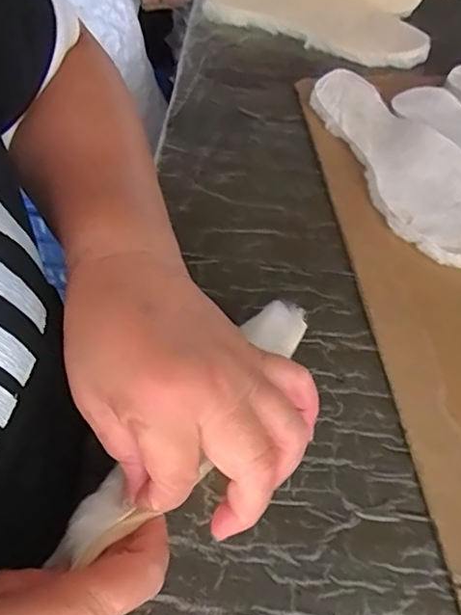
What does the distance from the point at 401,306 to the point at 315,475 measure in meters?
0.164

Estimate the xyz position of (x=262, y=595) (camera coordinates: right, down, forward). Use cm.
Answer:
(1.8, 16.2, 30.7)

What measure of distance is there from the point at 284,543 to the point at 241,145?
39.8 cm

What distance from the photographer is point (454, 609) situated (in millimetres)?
303

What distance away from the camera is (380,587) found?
310 millimetres

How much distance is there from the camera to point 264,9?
73.5 centimetres

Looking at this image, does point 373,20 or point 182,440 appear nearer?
point 182,440

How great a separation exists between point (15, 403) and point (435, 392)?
280 mm

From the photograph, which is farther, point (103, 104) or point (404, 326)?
point (404, 326)

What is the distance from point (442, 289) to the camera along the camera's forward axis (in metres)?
0.455

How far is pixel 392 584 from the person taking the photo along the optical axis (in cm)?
31.1

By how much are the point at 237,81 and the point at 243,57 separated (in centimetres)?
6.3

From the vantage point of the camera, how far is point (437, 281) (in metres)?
0.461

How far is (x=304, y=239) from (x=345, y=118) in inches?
6.39

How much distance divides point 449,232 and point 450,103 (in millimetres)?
203

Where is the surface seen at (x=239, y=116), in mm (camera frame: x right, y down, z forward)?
(10, -204, 609)

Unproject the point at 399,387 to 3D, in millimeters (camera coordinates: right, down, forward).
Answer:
(122, 57, 395)

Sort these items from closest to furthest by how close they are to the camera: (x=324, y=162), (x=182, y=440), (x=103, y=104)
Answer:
1. (x=182, y=440)
2. (x=103, y=104)
3. (x=324, y=162)

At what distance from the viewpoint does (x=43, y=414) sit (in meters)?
0.263

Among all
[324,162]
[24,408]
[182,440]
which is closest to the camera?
[182,440]

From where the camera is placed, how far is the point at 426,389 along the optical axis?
391 millimetres

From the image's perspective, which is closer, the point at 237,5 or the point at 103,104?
the point at 103,104

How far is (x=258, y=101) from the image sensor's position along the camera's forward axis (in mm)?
633
